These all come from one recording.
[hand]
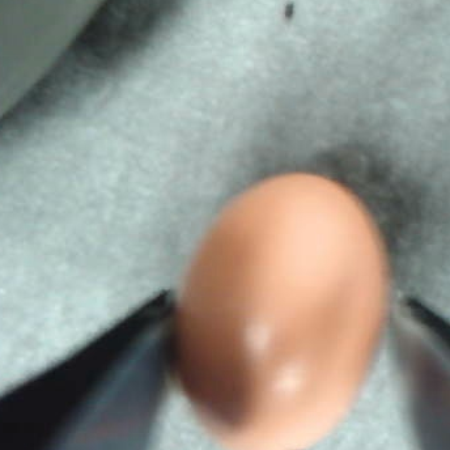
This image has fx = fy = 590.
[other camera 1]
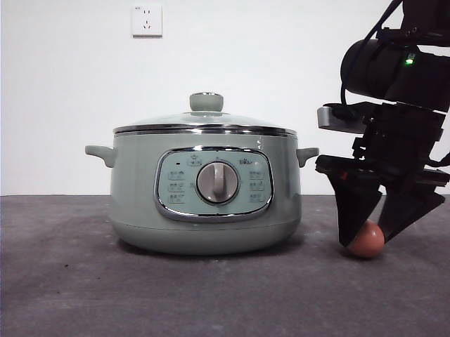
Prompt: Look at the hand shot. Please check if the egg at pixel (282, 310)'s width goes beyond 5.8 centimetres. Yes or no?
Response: No

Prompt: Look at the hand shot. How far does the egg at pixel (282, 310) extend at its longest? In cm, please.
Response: 5.6

